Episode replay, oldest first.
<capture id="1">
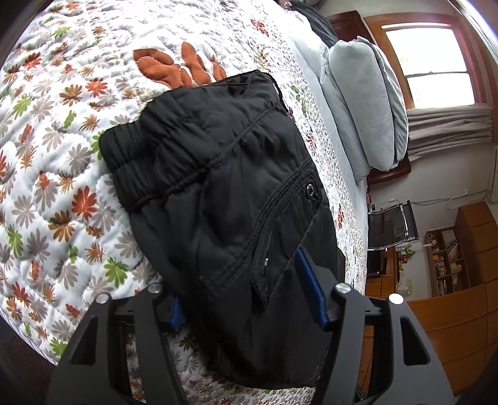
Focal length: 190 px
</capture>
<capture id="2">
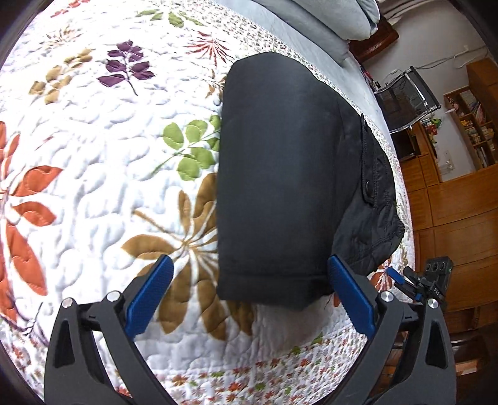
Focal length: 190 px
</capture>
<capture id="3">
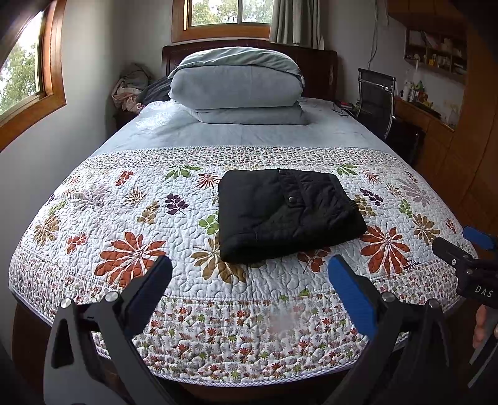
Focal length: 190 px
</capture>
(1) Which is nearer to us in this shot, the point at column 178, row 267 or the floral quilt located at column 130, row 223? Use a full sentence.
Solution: For the point at column 178, row 267 versus the floral quilt located at column 130, row 223, closer to the camera is the point at column 178, row 267.
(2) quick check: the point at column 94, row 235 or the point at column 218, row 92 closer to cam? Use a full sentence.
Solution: Comparing how far the point at column 94, row 235 and the point at column 218, row 92 are from the camera, the nearer is the point at column 94, row 235.
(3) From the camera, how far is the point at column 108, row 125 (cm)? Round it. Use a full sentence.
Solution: The range from the camera to the point at column 108, row 125 is 158 cm.
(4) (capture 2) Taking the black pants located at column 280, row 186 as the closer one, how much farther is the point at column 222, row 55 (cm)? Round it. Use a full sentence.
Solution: The extra depth of the point at column 222, row 55 over the black pants located at column 280, row 186 is 9 cm.
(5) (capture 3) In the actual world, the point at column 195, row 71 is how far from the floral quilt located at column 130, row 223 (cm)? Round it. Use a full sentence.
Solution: The straight-line distance between the point at column 195, row 71 and the floral quilt located at column 130, row 223 is 84 cm.
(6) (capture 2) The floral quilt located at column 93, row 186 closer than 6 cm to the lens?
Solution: no
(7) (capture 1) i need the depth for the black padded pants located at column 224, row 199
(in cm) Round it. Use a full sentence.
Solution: The camera sees the black padded pants located at column 224, row 199 at a depth of 8 cm.
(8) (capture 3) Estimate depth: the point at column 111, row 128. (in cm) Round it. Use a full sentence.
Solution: The distance from the camera to the point at column 111, row 128 comes out to 166 cm.
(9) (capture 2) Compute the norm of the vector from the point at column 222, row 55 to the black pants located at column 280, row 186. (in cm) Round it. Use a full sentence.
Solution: As the crow flies, the point at column 222, row 55 to the black pants located at column 280, row 186 is 24 cm.
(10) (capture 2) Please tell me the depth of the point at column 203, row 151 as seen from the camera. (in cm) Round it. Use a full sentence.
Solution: The estimated depth of the point at column 203, row 151 from the camera is 17 cm.
